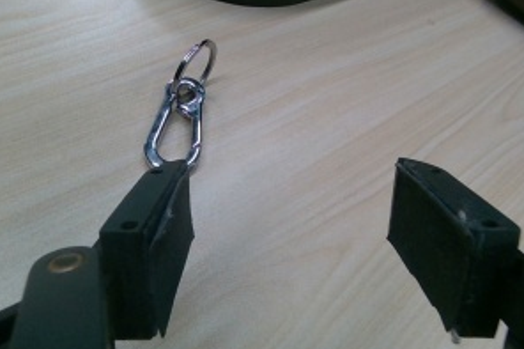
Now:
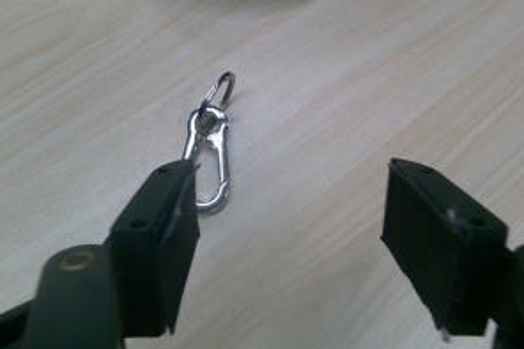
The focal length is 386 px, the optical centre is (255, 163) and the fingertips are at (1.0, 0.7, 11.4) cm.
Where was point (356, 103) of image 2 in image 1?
[330, 100]
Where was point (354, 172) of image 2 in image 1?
[329, 158]
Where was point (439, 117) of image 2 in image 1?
[407, 121]
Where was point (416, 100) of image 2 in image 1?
[385, 105]
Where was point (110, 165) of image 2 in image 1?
[77, 121]
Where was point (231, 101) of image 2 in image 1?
[209, 82]
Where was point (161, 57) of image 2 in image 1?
[144, 38]
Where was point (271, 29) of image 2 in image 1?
[251, 33]
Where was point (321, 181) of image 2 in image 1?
[296, 161]
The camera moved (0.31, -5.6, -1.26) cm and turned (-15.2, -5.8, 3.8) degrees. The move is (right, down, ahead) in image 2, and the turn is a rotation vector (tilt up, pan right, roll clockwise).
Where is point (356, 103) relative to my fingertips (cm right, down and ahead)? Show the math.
Same point in image 1: (330, 100)
Lens distortion: small
Without the rotation = (330, 100) rotated by (15.2, 5.8, -3.8) degrees = (372, -23)
Disparity in y = -23 - 103 = -126 px
Pixels from centre = -23 - 163 = -186 px
Depth = (focal length × move down - pixels from centre × move ahead) / disparity = (386 × (-5.6) - (-186) × (-1.26)) / (-126) = (-2161.6 - 234.36) / (-126) = -2395.96 / (-126) = 19.0 cm
Right of the camera = (x - centre x) × depth / focal length = (356 - 255) × 19.0 / 386 = 5.0 cm
Down from the camera = (y - centre y) × depth / focal length = (103 - 163) × 19.0 / 386 = -3.0 cm
From the fingertips = (right, down, depth) - fingertips = (5.0, -3.0, 19.0) - (1.0, 0.7, 11.4) = (4.0, -3.7, 7.6) cm
Is that point where the fingertips would close? no
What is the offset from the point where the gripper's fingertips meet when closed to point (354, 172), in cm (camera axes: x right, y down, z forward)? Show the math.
Same point in image 1: (329, 158)
Lens distortion: small
Without the rotation = (329, 158) rotated by (15.2, 5.8, -3.8) degrees = (371, 44)
Disparity in y = 44 - 172 = -128 px
Pixels from centre = 44 - 163 = -119 px
Depth = (focal length × move down - pixels from centre × move ahead) / disparity = (386 × (-5.6) - (-119) × (-1.26)) / (-128) = (-2161.6 - 149.94) / (-128) = -2311.54 / (-128) = 18.1 cm
Right of the camera = (x - centre x) × depth / focal length = (354 - 255) × 18.1 / 386 = 4.6 cm
Down from the camera = (y - centre y) × depth / focal length = (172 - 163) × 18.1 / 386 = 0.4 cm
From the fingertips = (right, down, depth) - fingertips = (4.6, 0.4, 18.1) - (1.0, 0.7, 11.4) = (3.6, -0.3, 6.7) cm
Is that point where the fingertips would close? no
